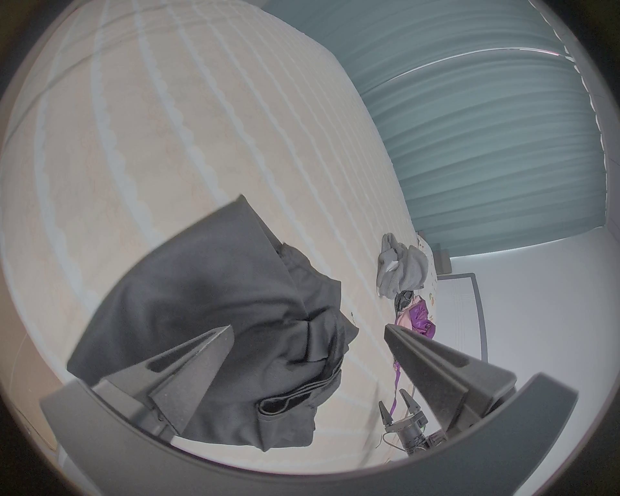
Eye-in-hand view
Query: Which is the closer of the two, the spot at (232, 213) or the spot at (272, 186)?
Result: spot at (232, 213)
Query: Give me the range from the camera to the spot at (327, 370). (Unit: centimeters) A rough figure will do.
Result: 19
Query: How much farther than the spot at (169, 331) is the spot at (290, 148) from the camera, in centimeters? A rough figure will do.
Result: 15
